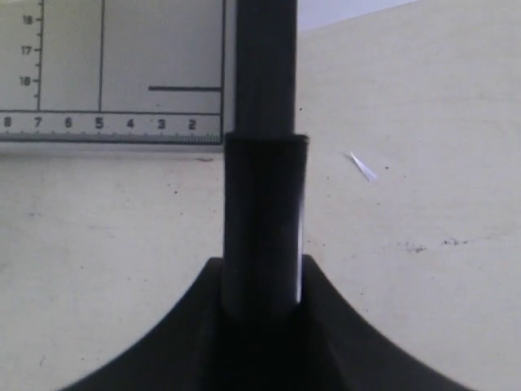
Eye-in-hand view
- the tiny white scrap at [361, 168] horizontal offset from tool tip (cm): 4.3 to the right
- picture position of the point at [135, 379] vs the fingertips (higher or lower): lower
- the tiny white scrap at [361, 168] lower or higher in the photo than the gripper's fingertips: higher
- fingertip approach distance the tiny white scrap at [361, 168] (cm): 5.2
